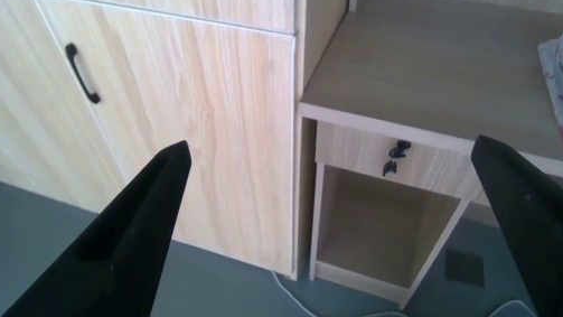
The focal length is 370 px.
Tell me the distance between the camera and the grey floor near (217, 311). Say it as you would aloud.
one thousand seventy-seven millimetres
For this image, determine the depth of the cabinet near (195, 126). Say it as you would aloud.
seven hundred twenty-five millimetres
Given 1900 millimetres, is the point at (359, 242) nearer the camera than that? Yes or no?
yes
